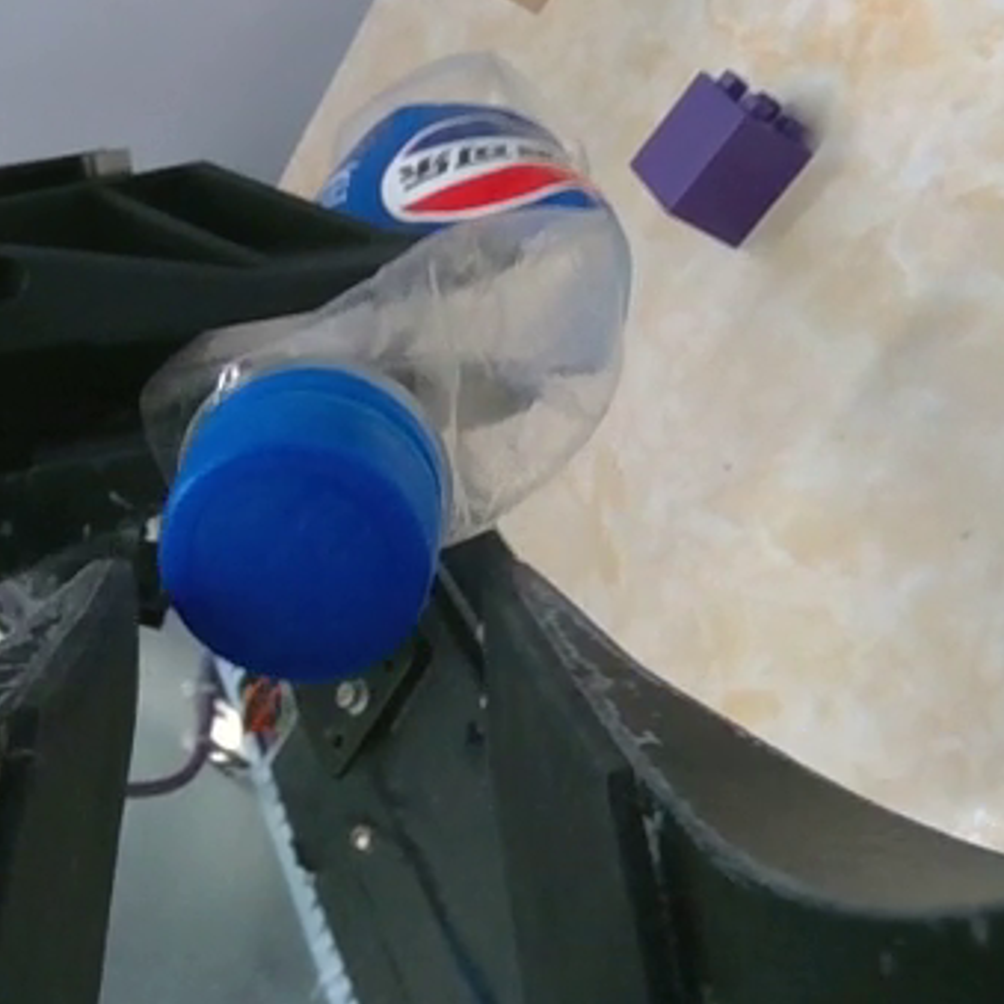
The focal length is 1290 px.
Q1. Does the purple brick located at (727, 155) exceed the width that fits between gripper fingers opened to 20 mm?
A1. Yep

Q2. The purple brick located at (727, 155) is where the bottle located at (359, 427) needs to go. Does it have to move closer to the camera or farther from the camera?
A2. farther

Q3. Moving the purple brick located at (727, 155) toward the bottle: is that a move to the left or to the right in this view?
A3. left

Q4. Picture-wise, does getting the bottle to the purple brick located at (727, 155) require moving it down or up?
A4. up

